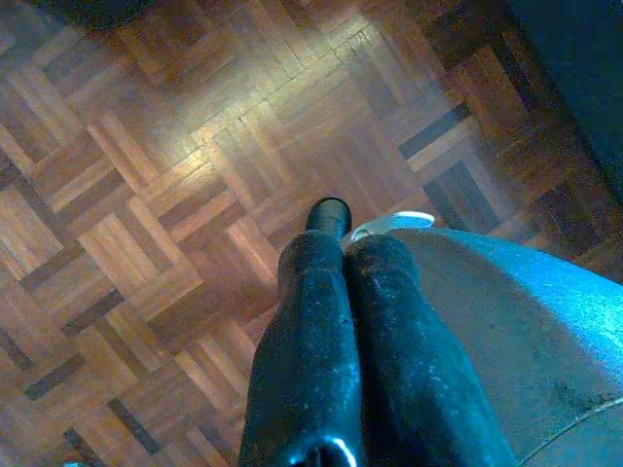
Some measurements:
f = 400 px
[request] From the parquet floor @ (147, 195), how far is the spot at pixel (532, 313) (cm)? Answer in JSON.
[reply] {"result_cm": 62.5}
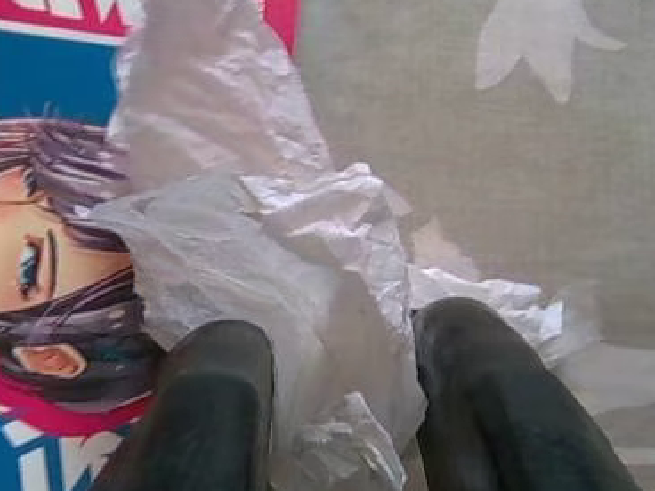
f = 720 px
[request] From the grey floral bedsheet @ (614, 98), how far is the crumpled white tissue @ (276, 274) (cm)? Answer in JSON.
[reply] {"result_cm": 8.5}
